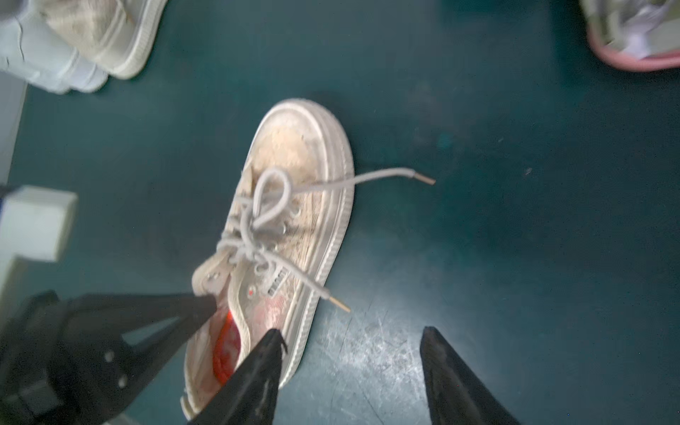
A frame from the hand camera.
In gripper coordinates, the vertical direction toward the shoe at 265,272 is down.
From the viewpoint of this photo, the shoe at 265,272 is 18.3cm away.
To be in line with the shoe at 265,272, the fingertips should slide 6.5cm to the left.
